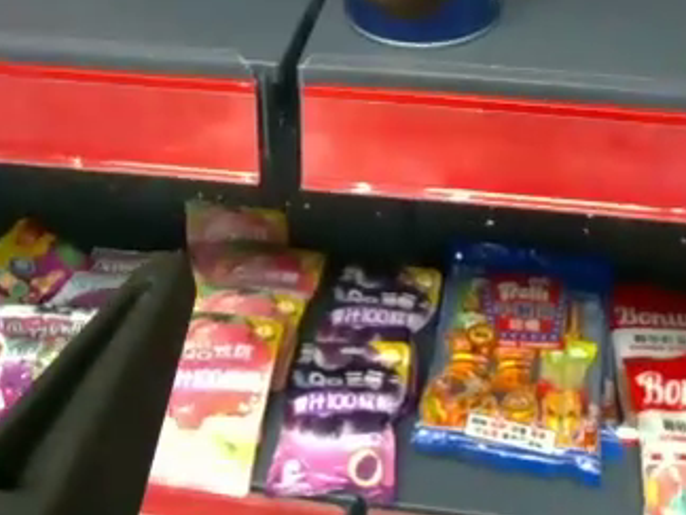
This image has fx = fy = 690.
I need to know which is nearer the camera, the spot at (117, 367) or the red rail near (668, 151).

spot at (117, 367)

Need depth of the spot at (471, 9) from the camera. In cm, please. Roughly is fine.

27

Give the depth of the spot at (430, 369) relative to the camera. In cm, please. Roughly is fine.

62

